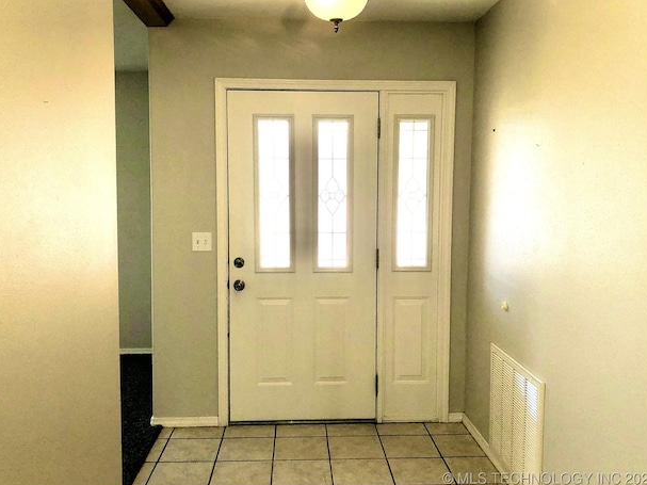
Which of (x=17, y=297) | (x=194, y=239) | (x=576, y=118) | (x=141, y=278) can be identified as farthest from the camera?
(x=141, y=278)

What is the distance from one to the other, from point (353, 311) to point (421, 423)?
0.82m

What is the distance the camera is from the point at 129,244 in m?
4.23

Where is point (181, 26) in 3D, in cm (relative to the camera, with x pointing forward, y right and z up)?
(283, -81, 124)

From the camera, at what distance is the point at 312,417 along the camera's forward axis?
3079 mm

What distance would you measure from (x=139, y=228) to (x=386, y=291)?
7.60 feet

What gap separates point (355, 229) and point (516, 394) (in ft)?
4.06

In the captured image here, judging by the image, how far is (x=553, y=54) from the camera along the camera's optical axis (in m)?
2.02

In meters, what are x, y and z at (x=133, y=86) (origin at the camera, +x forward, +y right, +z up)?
(4.13, -1.58, 1.30)

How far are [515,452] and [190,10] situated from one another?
9.20ft

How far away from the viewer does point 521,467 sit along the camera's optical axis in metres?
2.30

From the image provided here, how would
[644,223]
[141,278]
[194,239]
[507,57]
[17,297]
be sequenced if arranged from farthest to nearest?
[141,278], [194,239], [507,57], [644,223], [17,297]

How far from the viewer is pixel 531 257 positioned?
222 cm

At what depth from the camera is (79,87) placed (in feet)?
4.44

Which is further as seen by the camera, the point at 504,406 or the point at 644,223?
the point at 504,406

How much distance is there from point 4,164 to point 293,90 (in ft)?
6.79

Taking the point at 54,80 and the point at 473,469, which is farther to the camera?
the point at 473,469

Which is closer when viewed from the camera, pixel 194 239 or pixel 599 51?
pixel 599 51

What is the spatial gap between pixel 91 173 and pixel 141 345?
3.23m

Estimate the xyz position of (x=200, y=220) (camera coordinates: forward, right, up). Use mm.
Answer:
(2933, -724, 132)

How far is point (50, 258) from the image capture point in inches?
47.1

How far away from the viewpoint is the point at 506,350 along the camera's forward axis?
97.2 inches

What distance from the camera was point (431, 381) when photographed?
10.2 ft
